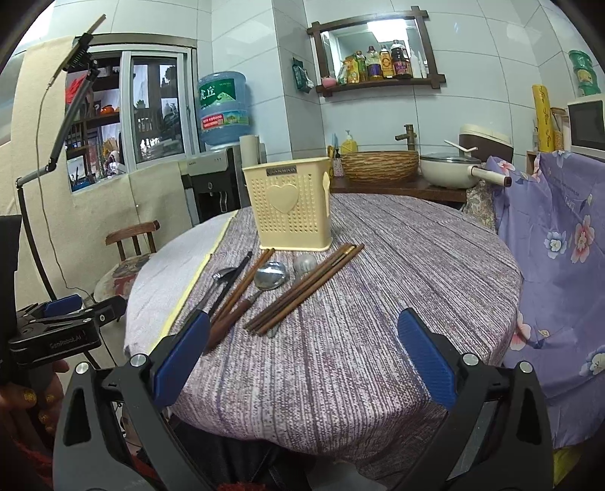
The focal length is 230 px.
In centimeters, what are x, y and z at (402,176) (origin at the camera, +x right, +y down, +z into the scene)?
(43.2, -29.1, 90.9)

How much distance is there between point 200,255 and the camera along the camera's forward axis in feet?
1.439

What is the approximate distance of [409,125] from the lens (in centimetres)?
101.3

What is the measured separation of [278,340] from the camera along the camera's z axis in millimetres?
216

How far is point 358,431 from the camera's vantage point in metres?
0.125

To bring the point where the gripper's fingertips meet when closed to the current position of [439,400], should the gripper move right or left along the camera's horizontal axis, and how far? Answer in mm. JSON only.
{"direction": "right", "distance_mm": 49}

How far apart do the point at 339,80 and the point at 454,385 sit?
1.431 metres

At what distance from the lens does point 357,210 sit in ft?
1.976

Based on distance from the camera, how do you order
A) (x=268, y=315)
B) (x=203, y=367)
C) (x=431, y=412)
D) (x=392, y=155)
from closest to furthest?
(x=431, y=412)
(x=203, y=367)
(x=268, y=315)
(x=392, y=155)

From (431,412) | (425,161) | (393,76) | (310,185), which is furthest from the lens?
(393,76)

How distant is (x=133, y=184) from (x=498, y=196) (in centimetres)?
150.4

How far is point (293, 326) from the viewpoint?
23.4cm

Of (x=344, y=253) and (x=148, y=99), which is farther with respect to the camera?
(x=148, y=99)

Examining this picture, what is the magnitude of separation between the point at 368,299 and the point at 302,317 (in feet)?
0.262

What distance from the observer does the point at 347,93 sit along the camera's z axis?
1.171 metres

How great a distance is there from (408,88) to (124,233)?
1.581 metres

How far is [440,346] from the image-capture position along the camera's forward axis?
0.073 m

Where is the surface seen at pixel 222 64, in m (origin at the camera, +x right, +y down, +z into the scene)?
(-0.488, -1.096, 1.035)

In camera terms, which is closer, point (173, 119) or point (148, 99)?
point (148, 99)

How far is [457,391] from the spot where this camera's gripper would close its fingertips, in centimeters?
9.3

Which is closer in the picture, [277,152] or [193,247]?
[193,247]

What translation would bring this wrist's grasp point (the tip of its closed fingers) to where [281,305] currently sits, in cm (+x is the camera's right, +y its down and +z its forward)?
(-2.5, 3.4, 13.1)

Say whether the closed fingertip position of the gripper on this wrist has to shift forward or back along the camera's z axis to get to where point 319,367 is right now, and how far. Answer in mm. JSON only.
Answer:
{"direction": "forward", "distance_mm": 50}

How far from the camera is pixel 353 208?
624mm

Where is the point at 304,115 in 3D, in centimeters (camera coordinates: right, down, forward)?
(1.1, -70.9, 114.5)

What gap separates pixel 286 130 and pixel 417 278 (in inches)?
39.39

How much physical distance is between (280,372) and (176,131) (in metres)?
1.344
